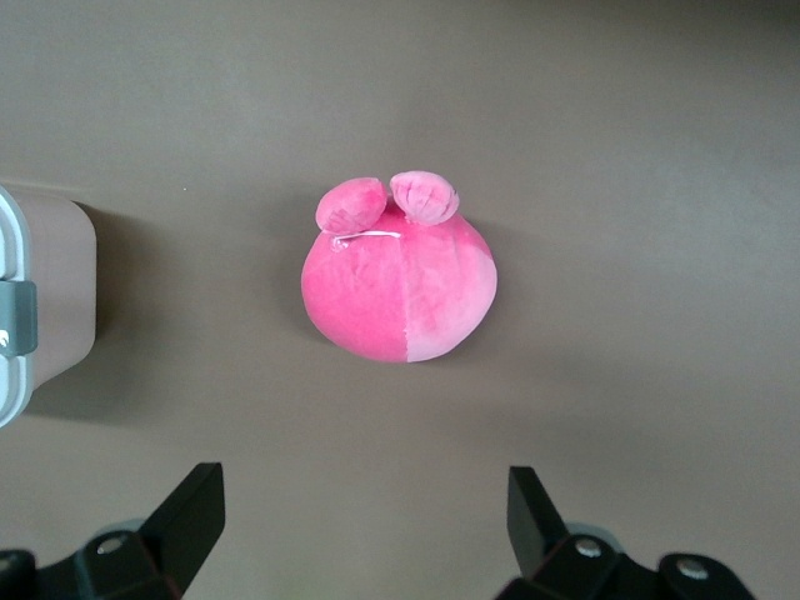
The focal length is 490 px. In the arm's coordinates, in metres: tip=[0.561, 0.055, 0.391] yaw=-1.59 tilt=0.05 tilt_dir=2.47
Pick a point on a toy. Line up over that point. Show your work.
Toy: pixel (400, 281)
Where the gripper would land: (397, 322)
Gap right in the image ≈ 0.003 m
Gap up in the image ≈ 0.036 m
Image right, in the arm's axes = (cos(yaw), sin(yaw)) = (cos(-1.59), sin(-1.59)) = (-0.019, -1.000)
Image up, in the arm's axes = (-sin(yaw), cos(yaw)) = (1.000, -0.019)
Move = gap right · image right + gap up · image up = 0.003 · (-0.019, -1.000) + 0.036 · (1.000, -0.019) = (0.036, -0.004) m
Target = tip + move = (0.561, 0.055) + (0.036, -0.004) = (0.597, 0.051) m
Length of the move = √(0.036² + (-0.004)²) = 0.036 m
Already lined up (within 0.02 m)? 0.036 ≥ 0.02, so no
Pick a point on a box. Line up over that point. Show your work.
Box: pixel (51, 300)
Where the gripper would land: (397, 322)
Gap right in the image ≈ -0.332 m
Gap up in the image ≈ 0.019 m
Image right, in the arm's axes = (cos(yaw), sin(yaw)) = (cos(-1.59), sin(-1.59)) = (-0.019, -1.000)
Image up, in the arm's axes = (-sin(yaw), cos(yaw)) = (1.000, -0.019)
Move = gap right · image right + gap up · image up = -0.332 · (-0.019, -1.000) + 0.019 · (1.000, -0.019) = (0.025, 0.332) m
Target = tip + move = (0.561, 0.055) + (0.025, 0.332) = (0.586, 0.387) m
Length of the move = √(0.025² + 0.332²) = 0.333 m
Already lined up (within 0.02 m)? 0.333 ≥ 0.02, so no
